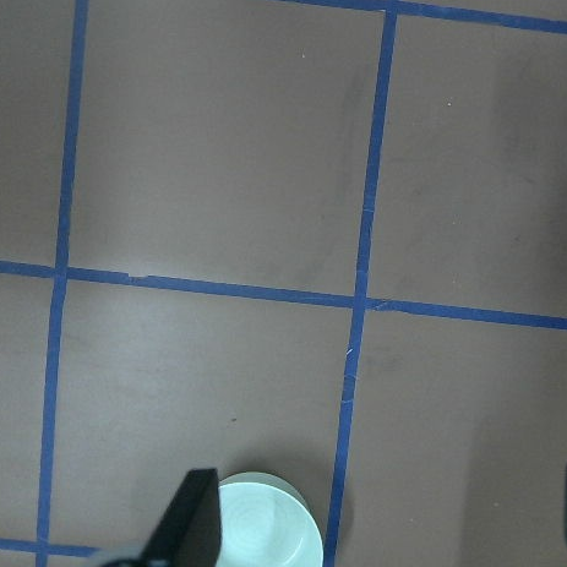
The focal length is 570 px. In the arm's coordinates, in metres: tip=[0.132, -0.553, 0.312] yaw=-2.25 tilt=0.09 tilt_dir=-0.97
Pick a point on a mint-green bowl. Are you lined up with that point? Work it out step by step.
Mint-green bowl: pixel (263, 525)
Going straight down, the gripper lands at: (352, 333)
Error right in the picture ≈ -0.079 m
Error up in the picture ≈ -0.165 m
Picture right, in the arm's axes = (cos(yaw), sin(yaw)) = (cos(-2.25), sin(-2.25)) = (-0.628, -0.778)
Picture up, in the arm's axes = (-sin(yaw), cos(yaw)) = (0.778, -0.628)
Move = error right · picture right + error up · picture up = -0.079 · (-0.628, -0.778) + (-0.165) · (0.778, -0.628) = (-0.079, 0.165) m
New position = tip + move = (0.132, -0.553) + (-0.079, 0.165) = (0.053, -0.388) m
Distance to move = √((-0.079)² + 0.165²) = 0.183 m
Lined up (within 0.02 m)? 0.183 ≥ 0.02, so no
